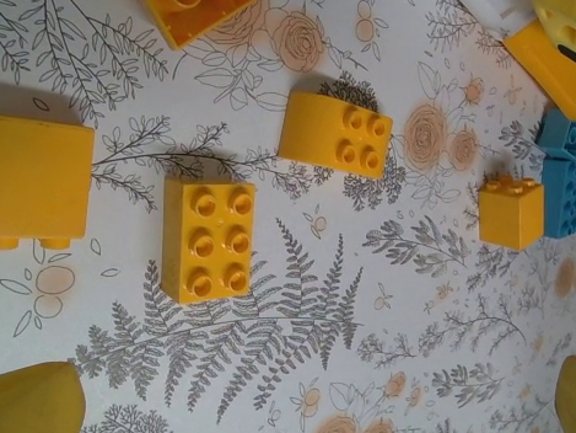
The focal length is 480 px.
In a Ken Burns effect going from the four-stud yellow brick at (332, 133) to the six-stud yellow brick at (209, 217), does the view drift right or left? left
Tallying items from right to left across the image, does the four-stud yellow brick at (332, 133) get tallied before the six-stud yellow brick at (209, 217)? yes
